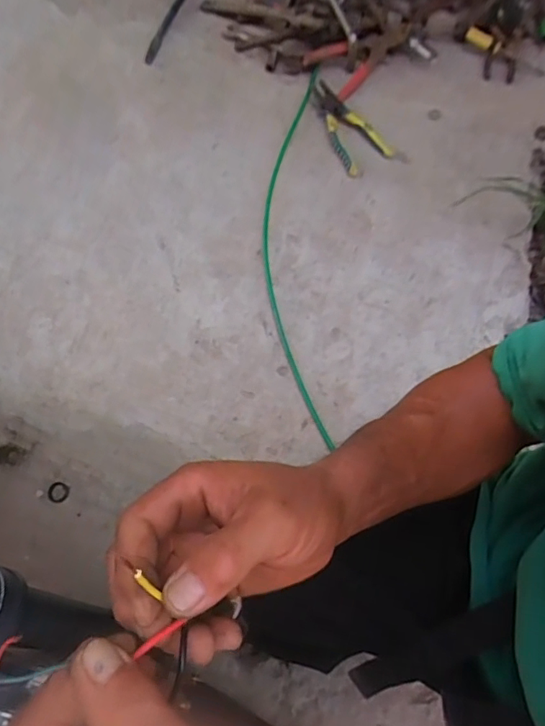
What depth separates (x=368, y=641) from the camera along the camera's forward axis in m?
0.439

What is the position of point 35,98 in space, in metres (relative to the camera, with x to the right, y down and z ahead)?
(-0.472, -0.523, 1.056)

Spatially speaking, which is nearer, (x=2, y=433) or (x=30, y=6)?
(x=2, y=433)

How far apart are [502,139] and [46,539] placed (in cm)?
104.4

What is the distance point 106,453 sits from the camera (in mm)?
844

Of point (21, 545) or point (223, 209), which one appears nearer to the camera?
point (21, 545)

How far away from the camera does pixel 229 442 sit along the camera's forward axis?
822 millimetres

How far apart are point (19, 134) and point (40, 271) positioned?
11.80 inches

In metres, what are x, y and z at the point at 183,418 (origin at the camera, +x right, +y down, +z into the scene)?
(-0.145, 0.090, 0.835)

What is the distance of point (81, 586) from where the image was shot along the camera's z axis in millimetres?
781

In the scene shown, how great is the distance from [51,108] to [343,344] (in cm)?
75.0

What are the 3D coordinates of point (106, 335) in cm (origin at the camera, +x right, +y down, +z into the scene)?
(-27.9, -4.5, 87.0)

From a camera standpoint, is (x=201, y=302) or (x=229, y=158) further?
(x=229, y=158)

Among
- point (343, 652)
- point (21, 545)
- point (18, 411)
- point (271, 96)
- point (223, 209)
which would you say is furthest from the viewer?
point (271, 96)

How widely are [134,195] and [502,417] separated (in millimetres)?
819

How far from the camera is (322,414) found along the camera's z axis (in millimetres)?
837

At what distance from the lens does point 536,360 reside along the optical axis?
370mm

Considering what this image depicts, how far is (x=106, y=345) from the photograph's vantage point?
0.866 metres

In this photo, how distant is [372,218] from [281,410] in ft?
1.275

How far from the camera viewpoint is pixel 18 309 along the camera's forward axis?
0.909 metres

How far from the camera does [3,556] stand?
2.528 ft

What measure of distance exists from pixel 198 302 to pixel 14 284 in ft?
1.112

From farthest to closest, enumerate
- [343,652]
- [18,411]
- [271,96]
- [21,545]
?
1. [271,96]
2. [18,411]
3. [21,545]
4. [343,652]
